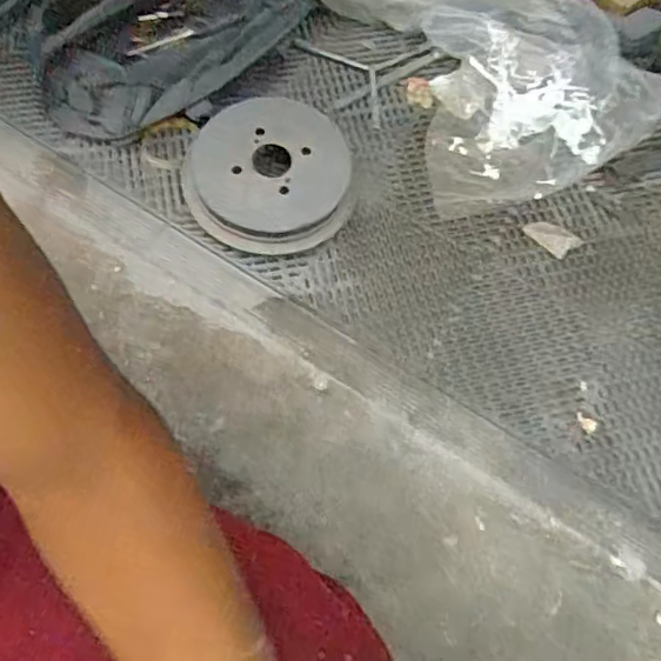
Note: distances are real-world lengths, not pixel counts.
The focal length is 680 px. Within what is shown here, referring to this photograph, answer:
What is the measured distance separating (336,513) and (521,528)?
0.716 feet

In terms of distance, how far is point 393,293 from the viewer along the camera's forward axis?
3.075 feet

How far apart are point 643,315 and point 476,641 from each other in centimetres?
46.8

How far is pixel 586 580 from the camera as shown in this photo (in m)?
0.853

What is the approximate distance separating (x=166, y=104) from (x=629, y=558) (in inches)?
32.75

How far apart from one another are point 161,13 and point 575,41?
0.648 meters

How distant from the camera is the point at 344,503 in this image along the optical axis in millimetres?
864

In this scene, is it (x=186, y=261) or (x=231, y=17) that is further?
(x=231, y=17)

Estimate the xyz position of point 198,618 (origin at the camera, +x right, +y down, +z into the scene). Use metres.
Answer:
(-0.065, 0.137, 0.343)

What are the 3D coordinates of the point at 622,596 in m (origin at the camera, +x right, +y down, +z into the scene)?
(0.329, 0.298, 0.850)

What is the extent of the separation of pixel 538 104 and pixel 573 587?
674 mm

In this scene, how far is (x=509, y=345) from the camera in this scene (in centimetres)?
92.9

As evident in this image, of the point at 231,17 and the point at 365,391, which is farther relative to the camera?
the point at 231,17

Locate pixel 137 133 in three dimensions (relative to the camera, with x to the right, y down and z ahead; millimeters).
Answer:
(-281, -286, 946)

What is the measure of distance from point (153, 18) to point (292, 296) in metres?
0.514

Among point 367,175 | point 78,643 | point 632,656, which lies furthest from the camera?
point 367,175

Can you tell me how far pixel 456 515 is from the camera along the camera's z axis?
0.858m

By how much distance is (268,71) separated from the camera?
101.0 cm

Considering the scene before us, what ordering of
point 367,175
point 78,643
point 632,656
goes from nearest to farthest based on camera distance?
point 78,643
point 632,656
point 367,175

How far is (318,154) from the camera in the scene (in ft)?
3.043

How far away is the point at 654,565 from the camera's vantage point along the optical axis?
862 millimetres

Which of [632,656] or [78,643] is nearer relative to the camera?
[78,643]

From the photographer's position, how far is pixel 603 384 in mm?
916
